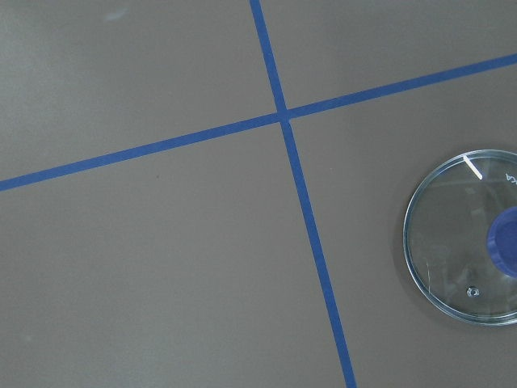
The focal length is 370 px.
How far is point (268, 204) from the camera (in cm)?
38.3
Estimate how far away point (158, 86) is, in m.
0.386
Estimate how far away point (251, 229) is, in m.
0.382
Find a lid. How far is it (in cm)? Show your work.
Position in the image: (460, 222)
Edges: (460, 155), (460, 318)
Apparent span = 318 - 155 = 163 px
Real span ≈ 16.3 cm
Depth = focal length · real span / apparent span = 370 · 16.3 / 163 = 37.0 cm
